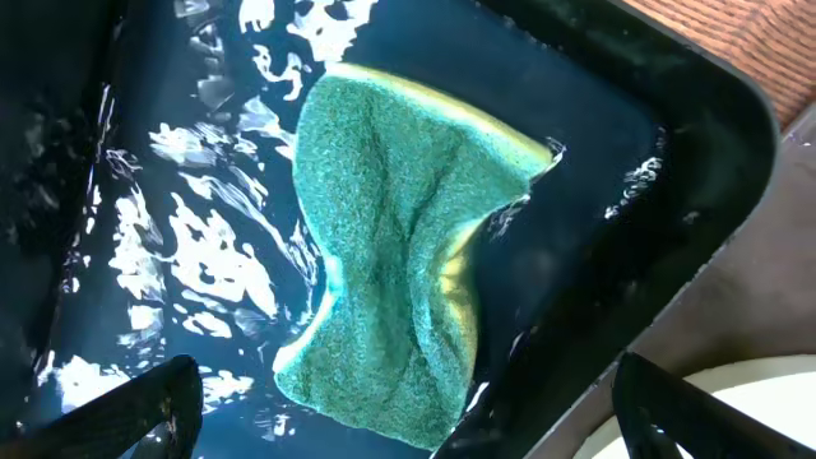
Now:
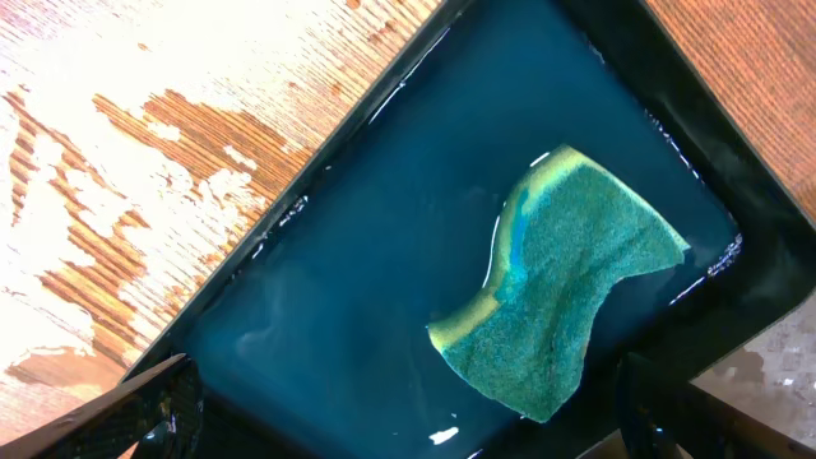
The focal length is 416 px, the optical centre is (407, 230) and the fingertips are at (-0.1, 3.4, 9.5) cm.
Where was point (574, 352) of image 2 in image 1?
[431, 347]
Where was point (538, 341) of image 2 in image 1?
[372, 341]
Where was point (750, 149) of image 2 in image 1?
out of view
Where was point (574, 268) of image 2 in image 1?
[376, 229]
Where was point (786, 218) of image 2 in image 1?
[682, 66]
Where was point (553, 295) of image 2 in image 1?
[358, 274]
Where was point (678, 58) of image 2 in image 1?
out of view
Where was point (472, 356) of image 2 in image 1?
[310, 375]
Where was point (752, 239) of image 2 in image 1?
[678, 121]
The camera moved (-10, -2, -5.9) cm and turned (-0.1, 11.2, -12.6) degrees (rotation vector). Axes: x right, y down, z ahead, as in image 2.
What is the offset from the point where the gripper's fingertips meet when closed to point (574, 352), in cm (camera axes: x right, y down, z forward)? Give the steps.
In image 1: (431, 347)
Lens distortion: small
Without the rotation = (431, 347) rotated by (0.1, -11.2, 12.6) degrees = (323, 341)
Disparity in x = 323 - 574 = -251 px
Pixels from centre = 323 - 407 = -84 px
Depth = (focal length * move right - pixels from centre * move ahead) / disparity = (416 * (-10) - (-84) * (-5.9)) / (-251) = (-4160 - 495.6) / (-251) = -4655.6 / (-251) = 18.5 cm
Right of the camera = (x - centre x) * depth / focal length = (574 - 407) * 18.5 / 416 = 7.4 cm
Down from the camera = (y - centre y) * depth / focal length = (352 - 230) * 18.5 / 416 = 5.4 cm
From the fingertips = (right, down, depth) - fingertips = (7.4, 5.4, 18.5) - (-0.1, 3.4, 9.5) = (7.5, 2.0, 9.0) cm
Between the fingers? no
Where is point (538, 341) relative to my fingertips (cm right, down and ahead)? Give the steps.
In image 1: (372, 341)
Lens distortion: small
Without the rotation = (372, 341) rotated by (0.1, -11.2, 12.6) degrees = (264, 325)
Disparity in x = 264 - 538 = -274 px
Pixels from centre = 264 - 407 = -143 px
Depth = (focal length * move right - pixels from centre * move ahead) / disparity = (416 * (-10) - (-143) * (-5.9)) / (-274) = (-4160 - 843.7) / (-274) = -5003.7 / (-274) = 18.3 cm
Right of the camera = (x - centre x) * depth / focal length = (538 - 407) * 18.3 / 416 = 5.8 cm
Down from the camera = (y - centre y) * depth / focal length = (341 - 230) * 18.3 / 416 = 4.9 cm
From the fingertips = (right, down, depth) - fingertips = (5.8, 4.9, 18.3) - (-0.1, 3.4, 9.5) = (5.9, 1.5, 8.8) cm
Between the fingers? no
